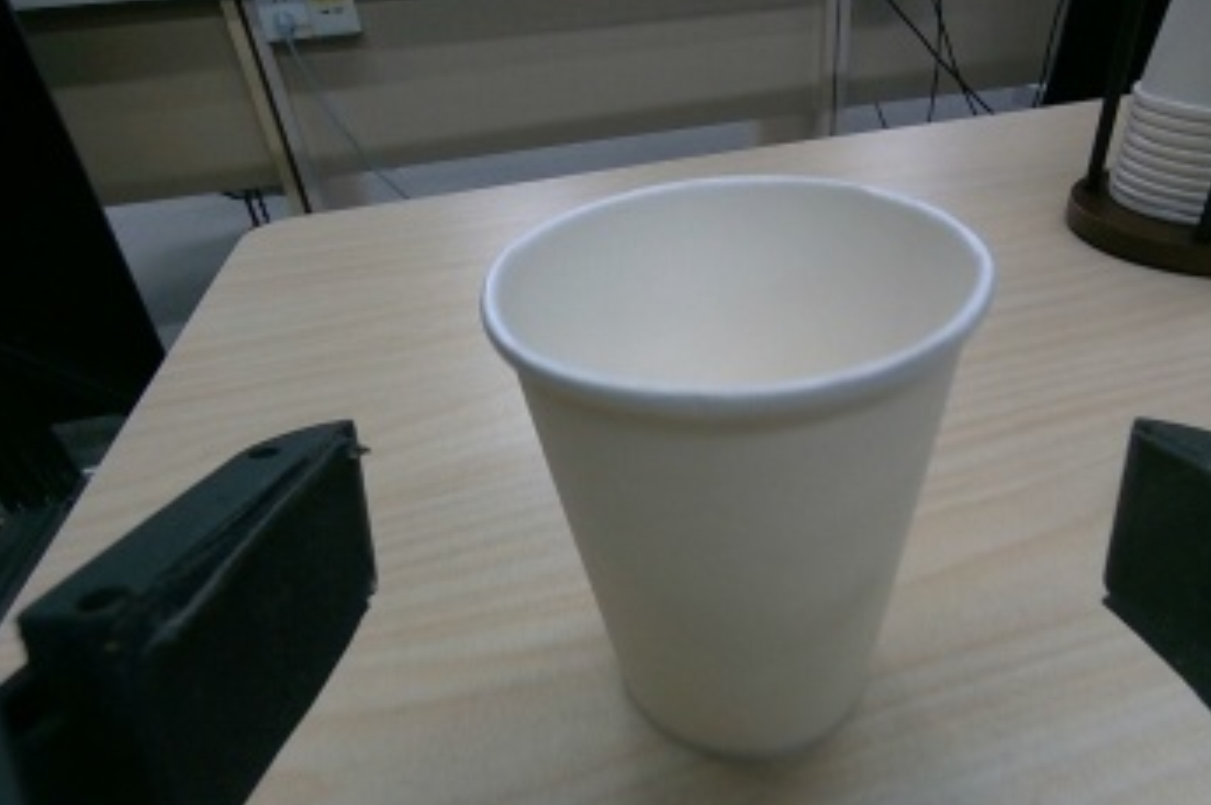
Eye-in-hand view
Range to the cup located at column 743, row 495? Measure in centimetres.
9.8 centimetres

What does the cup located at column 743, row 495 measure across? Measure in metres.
0.063 metres

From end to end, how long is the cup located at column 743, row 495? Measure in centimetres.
9.6 centimetres

